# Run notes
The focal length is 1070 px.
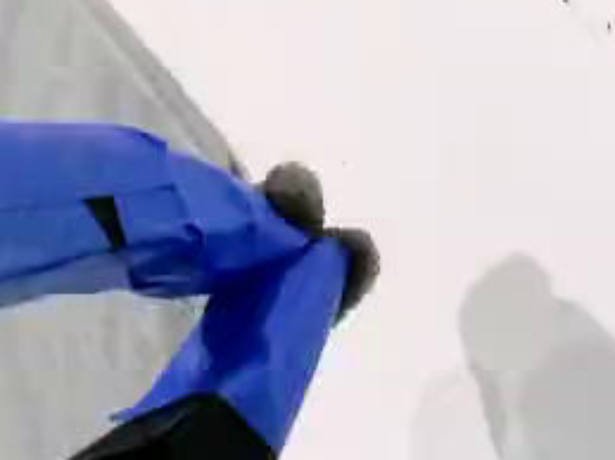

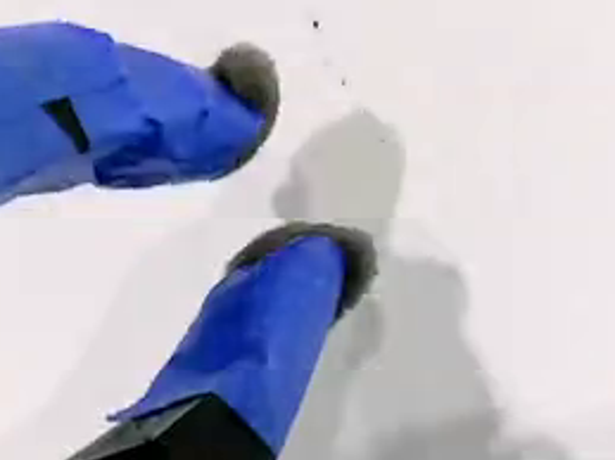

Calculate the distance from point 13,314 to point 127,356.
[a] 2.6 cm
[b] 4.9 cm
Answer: [a] 2.6 cm
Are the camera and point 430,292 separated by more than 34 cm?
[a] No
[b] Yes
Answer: [a] No
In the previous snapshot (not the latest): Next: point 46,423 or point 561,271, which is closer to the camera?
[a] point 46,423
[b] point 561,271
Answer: [b] point 561,271
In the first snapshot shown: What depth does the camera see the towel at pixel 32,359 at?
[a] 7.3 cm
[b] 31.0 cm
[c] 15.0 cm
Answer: [b] 31.0 cm
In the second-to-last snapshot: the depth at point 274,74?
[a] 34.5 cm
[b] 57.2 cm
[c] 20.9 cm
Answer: [c] 20.9 cm
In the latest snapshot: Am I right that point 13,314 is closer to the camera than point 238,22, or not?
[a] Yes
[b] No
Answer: [b] No
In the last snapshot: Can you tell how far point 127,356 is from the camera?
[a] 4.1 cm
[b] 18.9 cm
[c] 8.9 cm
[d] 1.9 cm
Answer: [b] 18.9 cm
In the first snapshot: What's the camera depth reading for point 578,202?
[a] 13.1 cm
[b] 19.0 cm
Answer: [a] 13.1 cm
